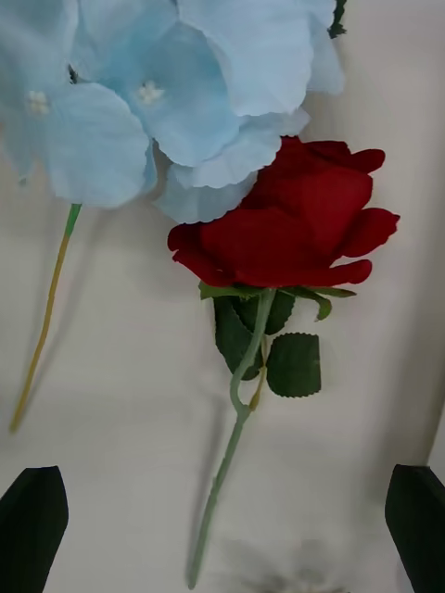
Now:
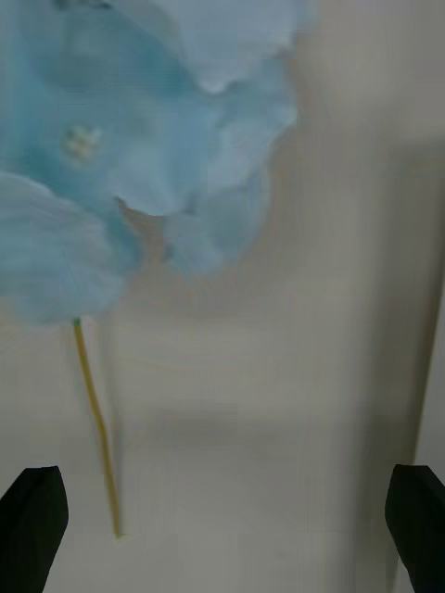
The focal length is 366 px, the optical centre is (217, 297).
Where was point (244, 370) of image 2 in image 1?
hidden
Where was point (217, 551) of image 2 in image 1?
[259, 436]
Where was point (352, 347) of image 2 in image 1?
[419, 236]
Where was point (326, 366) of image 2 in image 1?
[391, 252]
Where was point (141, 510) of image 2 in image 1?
[196, 380]
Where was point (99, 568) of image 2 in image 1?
[148, 436]
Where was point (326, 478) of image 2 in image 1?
[374, 373]
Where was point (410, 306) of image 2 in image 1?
out of view
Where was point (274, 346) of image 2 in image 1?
hidden
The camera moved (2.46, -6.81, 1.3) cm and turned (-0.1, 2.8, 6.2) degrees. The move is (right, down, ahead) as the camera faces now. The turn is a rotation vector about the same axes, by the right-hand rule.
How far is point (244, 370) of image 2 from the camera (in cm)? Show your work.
Same point in image 1: hidden, so can't triangulate
Depth ~ 17.9 cm
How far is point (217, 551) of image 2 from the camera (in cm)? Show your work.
Same point in image 1: (259, 436)
Lens distortion: small
Corrected for the turn = (259, 436) rotated by (0.1, -2.8, -6.2) degrees = (256, 430)
Disparity in y = 430 - 551 = -121 px
Pixels from centre = 430 - 297 = 133 px
Depth = (focal length * move down - pixels from centre * move ahead) / disparity = (366 * (-6.81) - 133 * 1.3) / (-121) = (-2492.46 - 172.9) / (-121) = -2665.36 / (-121) = 22.0 cm
